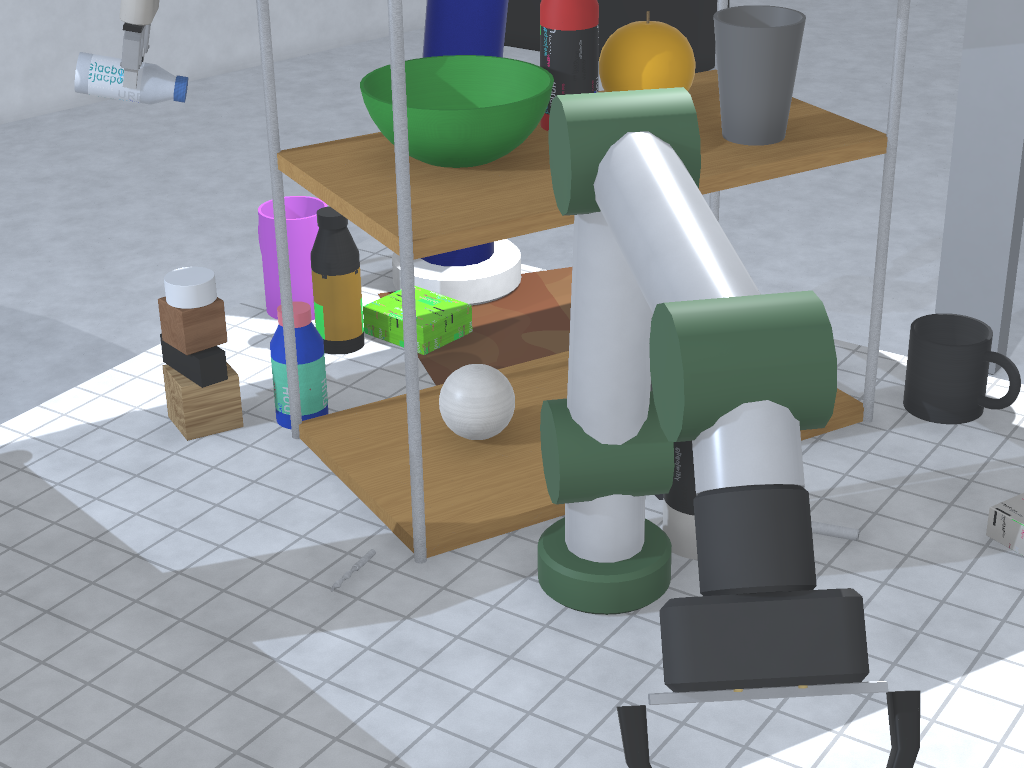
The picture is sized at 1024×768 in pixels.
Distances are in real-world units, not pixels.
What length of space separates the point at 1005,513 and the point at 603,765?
1.401ft

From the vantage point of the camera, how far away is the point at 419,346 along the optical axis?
65.99 inches

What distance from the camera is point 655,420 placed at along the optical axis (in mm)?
1227

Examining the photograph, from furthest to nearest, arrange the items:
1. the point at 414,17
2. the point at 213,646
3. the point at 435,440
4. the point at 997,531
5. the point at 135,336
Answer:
the point at 414,17 > the point at 135,336 > the point at 435,440 > the point at 997,531 > the point at 213,646

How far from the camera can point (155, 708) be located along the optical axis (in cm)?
117.3

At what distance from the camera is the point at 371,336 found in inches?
67.76

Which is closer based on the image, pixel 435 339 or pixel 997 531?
pixel 997 531

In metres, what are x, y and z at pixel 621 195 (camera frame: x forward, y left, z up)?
(1.041, -0.067, 0.116)

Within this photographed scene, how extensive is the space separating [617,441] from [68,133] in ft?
11.54

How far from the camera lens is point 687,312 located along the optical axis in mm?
913

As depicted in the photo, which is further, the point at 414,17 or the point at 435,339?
the point at 414,17

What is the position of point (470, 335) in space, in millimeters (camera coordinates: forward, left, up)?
(1718, 42, 49)

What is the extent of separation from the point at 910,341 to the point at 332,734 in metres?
0.68

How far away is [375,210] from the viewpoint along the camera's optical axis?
127.9 centimetres

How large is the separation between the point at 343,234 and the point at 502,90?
0.28 metres

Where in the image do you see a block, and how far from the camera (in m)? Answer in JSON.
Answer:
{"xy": [197, 364], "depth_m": 1.493}

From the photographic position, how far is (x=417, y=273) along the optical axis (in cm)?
178.0

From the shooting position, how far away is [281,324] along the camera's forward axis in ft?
4.95
